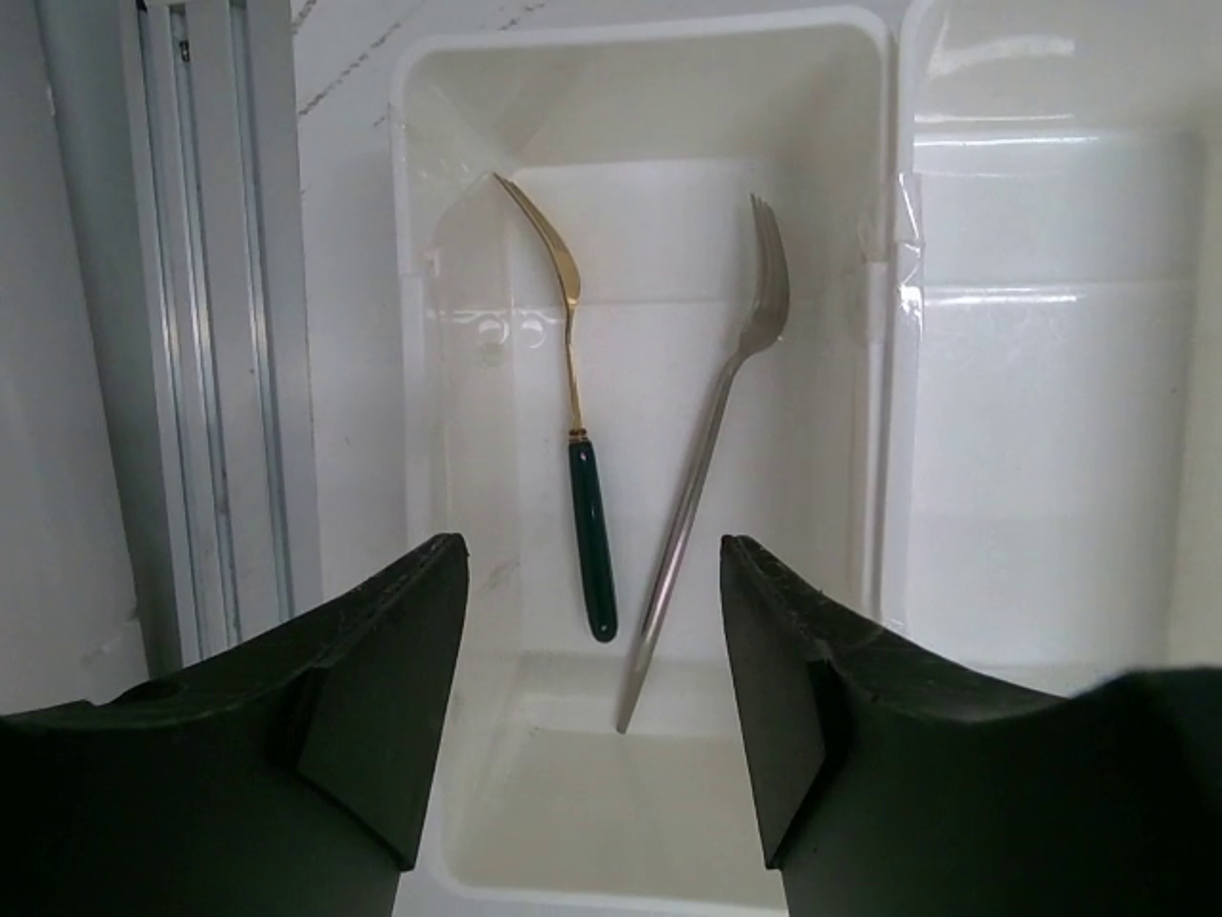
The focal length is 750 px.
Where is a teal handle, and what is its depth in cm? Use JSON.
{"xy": [583, 467], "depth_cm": 30.0}
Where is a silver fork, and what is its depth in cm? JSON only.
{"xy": [770, 310], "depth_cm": 29.1}
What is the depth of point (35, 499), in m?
0.36
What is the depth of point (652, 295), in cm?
29.7
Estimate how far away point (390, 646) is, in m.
0.10
